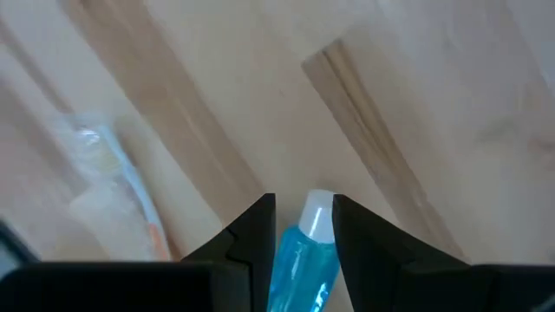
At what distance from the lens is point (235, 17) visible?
5.47 inches

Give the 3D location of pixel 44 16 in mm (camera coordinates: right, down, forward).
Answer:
(-128, -77, 154)

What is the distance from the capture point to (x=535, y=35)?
122 millimetres

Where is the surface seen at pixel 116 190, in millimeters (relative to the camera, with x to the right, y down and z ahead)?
(-103, 21, 179)

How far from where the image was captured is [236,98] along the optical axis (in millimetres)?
150

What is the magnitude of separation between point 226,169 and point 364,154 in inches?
3.03

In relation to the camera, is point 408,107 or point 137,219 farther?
point 137,219

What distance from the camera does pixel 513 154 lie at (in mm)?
137

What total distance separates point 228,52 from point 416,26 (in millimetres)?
90

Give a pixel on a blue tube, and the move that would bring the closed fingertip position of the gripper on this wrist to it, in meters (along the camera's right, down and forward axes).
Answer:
(305, 251), offset (0.005, 0.033, 0.044)

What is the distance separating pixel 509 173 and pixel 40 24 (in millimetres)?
261

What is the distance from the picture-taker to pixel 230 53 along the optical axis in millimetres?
144

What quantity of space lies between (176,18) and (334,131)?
0.327 ft

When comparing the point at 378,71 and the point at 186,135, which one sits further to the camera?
the point at 186,135

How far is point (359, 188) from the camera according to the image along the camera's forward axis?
0.506ft

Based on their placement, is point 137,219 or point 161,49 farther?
point 137,219

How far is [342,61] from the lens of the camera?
0.137 meters

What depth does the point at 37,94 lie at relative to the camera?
0.168 m
